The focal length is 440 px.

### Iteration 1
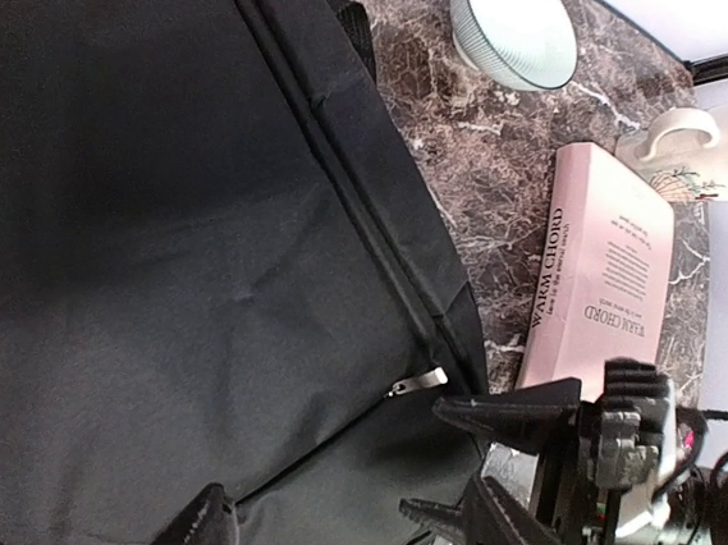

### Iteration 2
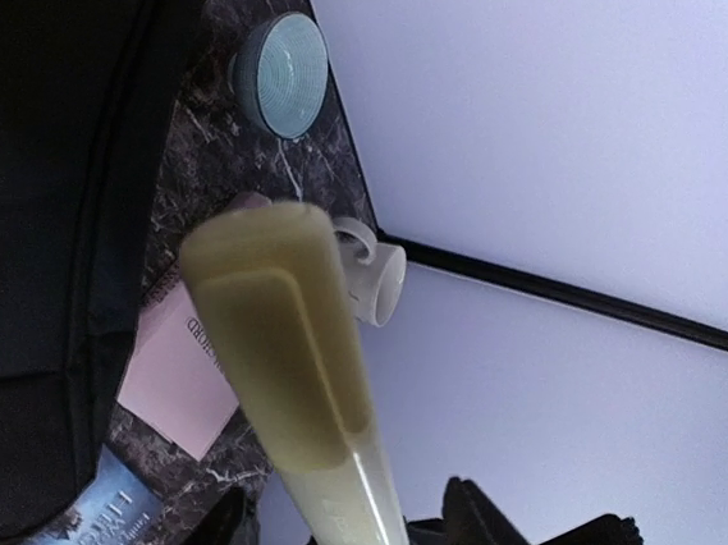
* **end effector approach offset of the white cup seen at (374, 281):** 34.0 cm
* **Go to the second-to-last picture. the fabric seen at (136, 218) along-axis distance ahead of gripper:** 8.7 cm
